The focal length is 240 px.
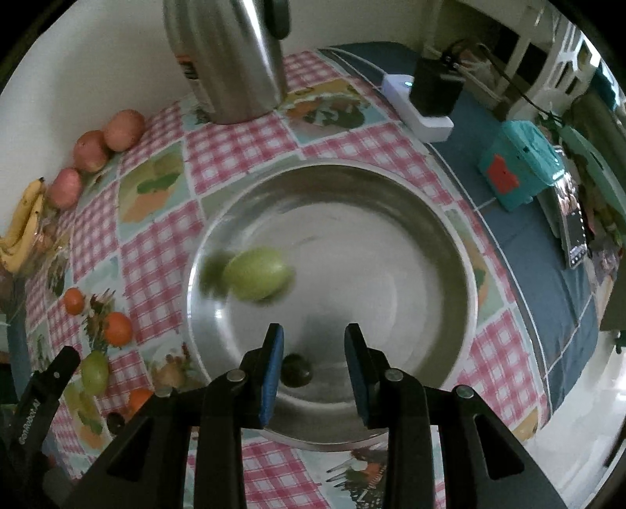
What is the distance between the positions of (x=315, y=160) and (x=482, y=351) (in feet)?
0.762

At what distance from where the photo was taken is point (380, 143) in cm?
23.3

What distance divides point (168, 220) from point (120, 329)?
127 millimetres

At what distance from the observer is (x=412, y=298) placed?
190 millimetres

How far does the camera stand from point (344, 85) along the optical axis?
0.860ft

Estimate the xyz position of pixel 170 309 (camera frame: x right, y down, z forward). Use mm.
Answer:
(-137, 39, 202)

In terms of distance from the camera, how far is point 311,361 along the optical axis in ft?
0.607

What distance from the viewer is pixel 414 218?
191 mm

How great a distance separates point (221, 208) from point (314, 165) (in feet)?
0.287

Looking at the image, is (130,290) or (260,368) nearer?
(260,368)

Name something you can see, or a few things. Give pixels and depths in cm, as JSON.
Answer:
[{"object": "bowl", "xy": [411, 219], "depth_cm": 19.3}]

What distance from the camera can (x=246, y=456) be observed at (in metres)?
0.164

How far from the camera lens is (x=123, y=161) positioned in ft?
0.856

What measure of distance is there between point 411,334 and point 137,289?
0.895 ft

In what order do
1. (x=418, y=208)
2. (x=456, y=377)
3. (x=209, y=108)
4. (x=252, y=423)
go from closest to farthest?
(x=252, y=423) → (x=456, y=377) → (x=418, y=208) → (x=209, y=108)

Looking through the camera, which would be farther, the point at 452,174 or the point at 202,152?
the point at 202,152

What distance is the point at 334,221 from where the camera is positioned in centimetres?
21.1

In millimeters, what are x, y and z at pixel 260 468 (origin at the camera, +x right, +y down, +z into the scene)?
(-47, 182, 160)
